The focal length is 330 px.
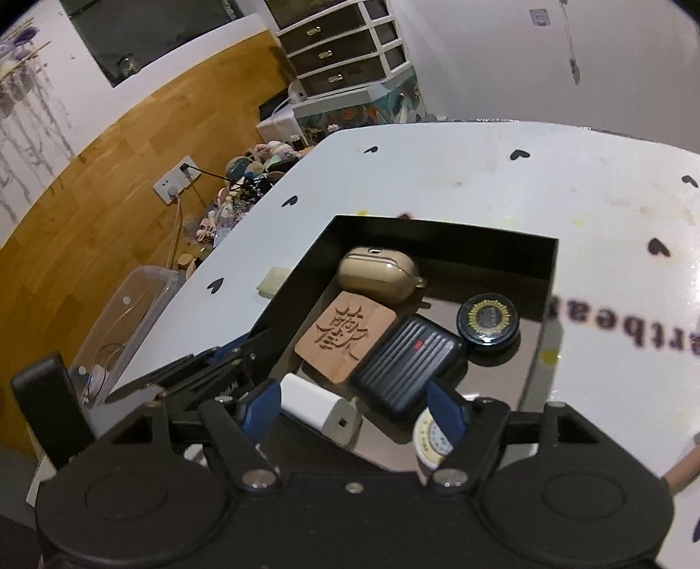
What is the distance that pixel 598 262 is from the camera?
23.1 cm

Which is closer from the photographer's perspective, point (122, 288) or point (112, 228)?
point (122, 288)

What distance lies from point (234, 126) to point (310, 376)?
3.664ft

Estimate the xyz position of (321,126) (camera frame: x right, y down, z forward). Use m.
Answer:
(-0.098, -0.529, 1.000)

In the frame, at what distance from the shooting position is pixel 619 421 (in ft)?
0.49

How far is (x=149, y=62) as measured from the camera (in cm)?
76.4

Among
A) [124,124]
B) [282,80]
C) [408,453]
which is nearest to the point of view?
[408,453]

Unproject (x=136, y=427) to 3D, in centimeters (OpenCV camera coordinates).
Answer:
(-5.9, 3.8, 6.8)

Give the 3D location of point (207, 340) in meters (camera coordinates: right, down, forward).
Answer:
(-0.174, 0.066, 0.366)

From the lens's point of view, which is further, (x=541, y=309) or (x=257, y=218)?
(x=257, y=218)

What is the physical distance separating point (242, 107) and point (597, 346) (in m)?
1.29

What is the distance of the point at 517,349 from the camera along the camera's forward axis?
0.22 metres

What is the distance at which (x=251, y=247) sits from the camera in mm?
466

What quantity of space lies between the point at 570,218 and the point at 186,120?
1137mm

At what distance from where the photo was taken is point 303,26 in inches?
30.48

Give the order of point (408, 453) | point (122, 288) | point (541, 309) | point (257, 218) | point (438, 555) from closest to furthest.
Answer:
point (438, 555) → point (408, 453) → point (541, 309) → point (257, 218) → point (122, 288)

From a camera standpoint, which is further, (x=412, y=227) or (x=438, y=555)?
(x=412, y=227)

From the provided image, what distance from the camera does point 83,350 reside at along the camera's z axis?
568 mm

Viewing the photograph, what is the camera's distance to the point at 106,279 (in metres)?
0.81

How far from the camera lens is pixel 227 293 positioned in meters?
0.41

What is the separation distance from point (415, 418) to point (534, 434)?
0.458ft

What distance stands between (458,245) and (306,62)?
0.98 meters

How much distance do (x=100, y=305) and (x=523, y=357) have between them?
1.09 metres
